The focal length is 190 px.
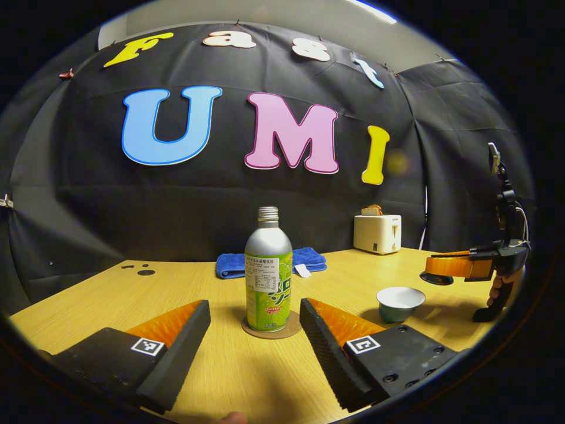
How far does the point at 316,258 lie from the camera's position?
1.911ft

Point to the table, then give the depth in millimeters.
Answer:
(172, 295), 312 millimeters

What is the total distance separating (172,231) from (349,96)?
3.115 ft

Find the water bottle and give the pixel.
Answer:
(268, 270)

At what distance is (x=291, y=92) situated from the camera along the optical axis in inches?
22.39

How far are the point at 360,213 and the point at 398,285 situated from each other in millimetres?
481

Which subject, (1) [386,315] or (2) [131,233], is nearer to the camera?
(1) [386,315]

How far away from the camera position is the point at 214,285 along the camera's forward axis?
396 millimetres

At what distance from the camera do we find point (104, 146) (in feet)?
1.160

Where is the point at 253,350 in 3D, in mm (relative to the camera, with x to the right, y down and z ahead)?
(-27, 200, 175)

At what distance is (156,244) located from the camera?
49.9cm

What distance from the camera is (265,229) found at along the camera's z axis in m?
0.224

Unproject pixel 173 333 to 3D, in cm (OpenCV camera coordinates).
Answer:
(-6.1, 8.4, 7.6)

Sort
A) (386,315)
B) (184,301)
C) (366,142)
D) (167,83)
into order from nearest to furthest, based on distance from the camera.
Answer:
(386,315)
(184,301)
(167,83)
(366,142)

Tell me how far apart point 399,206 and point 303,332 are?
897mm

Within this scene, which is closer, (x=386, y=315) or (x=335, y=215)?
(x=386, y=315)

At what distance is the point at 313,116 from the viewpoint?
0.611 metres

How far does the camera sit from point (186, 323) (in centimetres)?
9.2

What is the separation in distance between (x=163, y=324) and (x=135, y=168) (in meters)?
0.545
